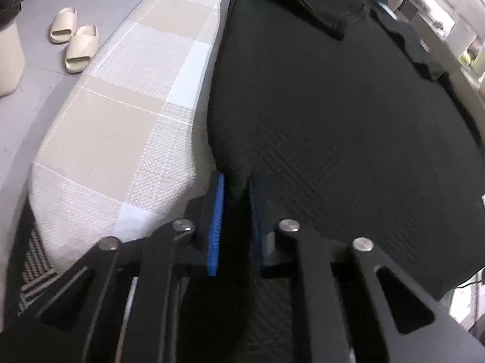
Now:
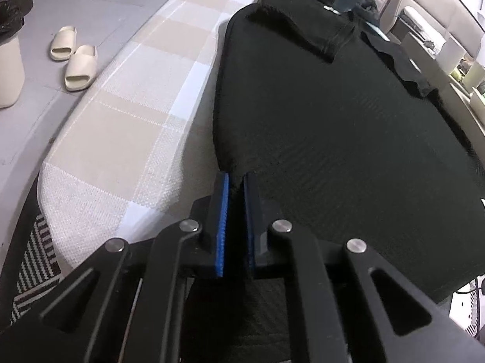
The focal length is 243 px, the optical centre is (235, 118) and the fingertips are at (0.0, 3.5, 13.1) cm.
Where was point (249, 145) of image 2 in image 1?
[250, 138]
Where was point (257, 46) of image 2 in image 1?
[262, 23]
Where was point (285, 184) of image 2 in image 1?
[292, 179]
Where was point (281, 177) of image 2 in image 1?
[289, 171]
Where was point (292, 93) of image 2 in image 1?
[300, 75]
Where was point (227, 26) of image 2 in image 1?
[230, 2]
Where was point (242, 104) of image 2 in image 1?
[246, 88]
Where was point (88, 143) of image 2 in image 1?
[78, 137]
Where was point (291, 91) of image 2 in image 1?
[300, 73]
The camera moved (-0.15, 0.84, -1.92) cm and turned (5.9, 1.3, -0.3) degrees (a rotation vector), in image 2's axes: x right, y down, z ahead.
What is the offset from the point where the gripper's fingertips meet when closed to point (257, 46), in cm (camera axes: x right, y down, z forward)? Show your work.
Match in image 1: (262, 23)
Lens distortion: small
With the camera's turn undone = (262, 23) rotated by (-5.9, -1.3, 0.3) degrees = (256, 51)
Shift in y = 51 - 46 = 5 px, too small to triangulate
Depth ~ 30.7 cm
Right of the camera ~ 2.9 cm
Down from the camera ~ -9.4 cm
Offset = (right, down, depth) - fingertips = (2.9, -9.4, 30.7) - (0.0, 3.5, 13.1) = (2.9, -12.9, 17.6) cm
Would closing now pinch that exact spot? no
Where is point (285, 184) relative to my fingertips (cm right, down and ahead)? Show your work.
Match in image 1: (292, 179)
Lens distortion: small
With the camera's turn undone = (292, 179) rotated by (-5.9, -1.3, 0.3) degrees = (288, 206)
Shift in y = 206 - 184 = 22 px
Pixels from centre = 206 - 118 = 88 px
Depth = (focal length * move down - pixels from centre * move ahead) / shift = (243 * 0.84 - 88 * (-1.92)) / 22 = (204.12 - (-168.96)) / 22 = 373.08 / 22 = 17.0 cm
Right of the camera ~ 3.6 cm
Down from the camera ~ 4.9 cm
Offset = (right, down, depth) - fingertips = (3.6, 4.9, 17.0) - (0.0, 3.5, 13.1) = (3.6, 1.4, 3.9) cm
Would closing now pinch that exact spot? no
